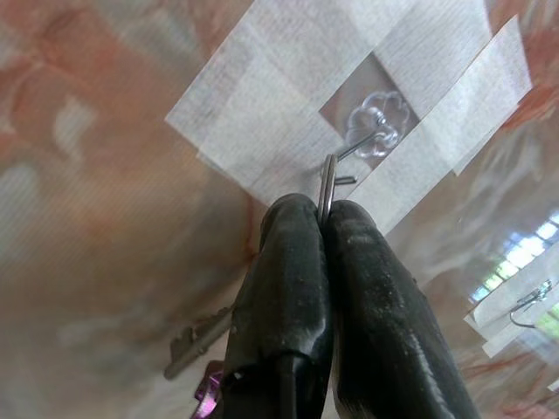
Q: How far is the point at <96, 15> located from the point at <460, 264>?
(A) 44 in (B) 14 in (C) 8 in (D) 24 in
A: (C) 8 in
Q: Work out how far the keys at <327, 187> is from the camera's viewpoint.
(A) 4 in (B) 2 in (C) 15 in (D) 8 in
A: (A) 4 in
Q: How much more depth does the point at <460, 264> have than the point at <96, 15>?
(A) 2 in (B) 4 in (C) 3 in
A: (B) 4 in
Q: Tell me: the point at <530, 204> or the point at <162, 345>, which is nearer the camera?
(A) the point at <162, 345> (B) the point at <530, 204>
A: (A) the point at <162, 345>
Q: More than 6.5 in between the camera and the point at <16, 242>?
(A) Yes (B) No
A: (B) No
Q: What's the camera depth reading for the point at <548, 272>?
(A) 17 in (B) 9 in (C) 31 in
A: (B) 9 in
Q: Give the depth of the point at <289, 188> relative to the camera.
(A) 10 in (B) 5 in
A: (B) 5 in
Q: how far is it the point at <530, 204> to the keys at <327, 187>
(A) 5 in (B) 2 in (C) 1 in (D) 3 in
A: (A) 5 in
